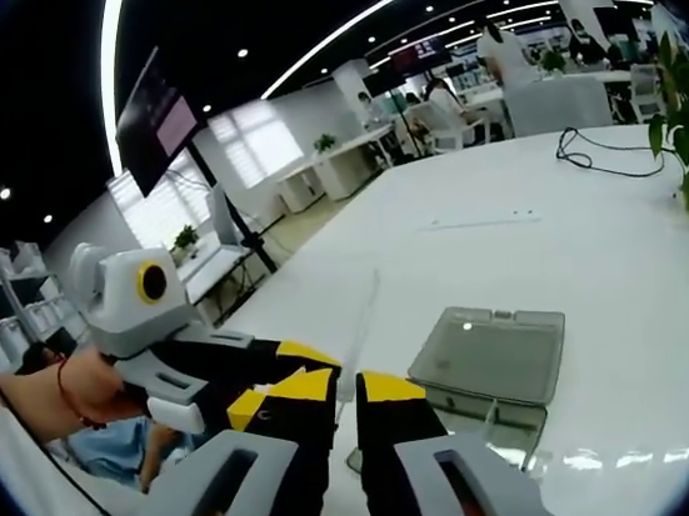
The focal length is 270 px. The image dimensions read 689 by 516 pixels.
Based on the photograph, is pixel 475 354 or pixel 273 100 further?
pixel 273 100

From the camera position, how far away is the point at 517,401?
0.172 metres

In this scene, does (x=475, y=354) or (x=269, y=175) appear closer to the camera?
(x=475, y=354)

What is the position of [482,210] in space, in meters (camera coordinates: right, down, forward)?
(0.308, -0.105, 0.530)

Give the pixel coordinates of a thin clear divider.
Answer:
(364, 324)

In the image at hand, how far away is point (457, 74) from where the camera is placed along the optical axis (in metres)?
4.720

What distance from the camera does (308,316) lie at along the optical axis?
540 millimetres

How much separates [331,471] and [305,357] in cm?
20.1

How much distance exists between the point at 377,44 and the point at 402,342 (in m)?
6.295

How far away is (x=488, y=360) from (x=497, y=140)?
224.2 cm

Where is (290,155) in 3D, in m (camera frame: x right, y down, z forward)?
(-1.156, -2.194, 5.304)

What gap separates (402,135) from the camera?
394.0cm

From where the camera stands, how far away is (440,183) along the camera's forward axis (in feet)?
2.560

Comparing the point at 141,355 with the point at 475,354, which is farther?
the point at 475,354

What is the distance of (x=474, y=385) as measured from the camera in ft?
0.737

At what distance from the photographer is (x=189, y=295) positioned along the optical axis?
0.796 metres

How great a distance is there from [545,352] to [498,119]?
99.01 inches

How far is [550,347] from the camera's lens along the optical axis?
20.3cm
